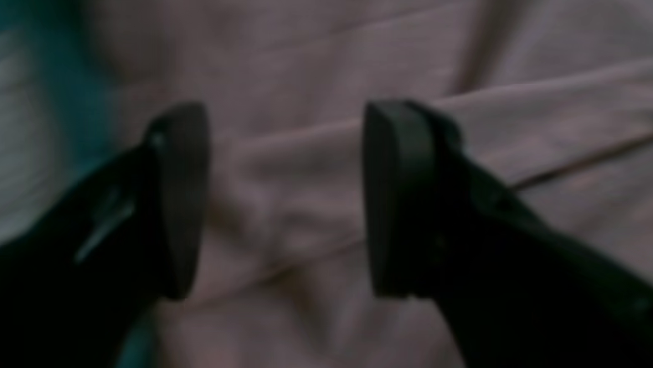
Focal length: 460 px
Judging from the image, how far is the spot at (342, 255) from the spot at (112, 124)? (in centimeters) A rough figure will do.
13 centimetres
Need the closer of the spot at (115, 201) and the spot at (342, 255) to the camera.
the spot at (115, 201)
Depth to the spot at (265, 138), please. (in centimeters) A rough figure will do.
22 centimetres
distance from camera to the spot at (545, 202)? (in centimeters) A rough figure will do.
24 centimetres
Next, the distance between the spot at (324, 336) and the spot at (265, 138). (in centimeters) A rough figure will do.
10 centimetres
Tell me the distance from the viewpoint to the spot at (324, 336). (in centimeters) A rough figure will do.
21 centimetres
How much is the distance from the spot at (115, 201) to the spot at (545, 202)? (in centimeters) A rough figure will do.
22 centimetres
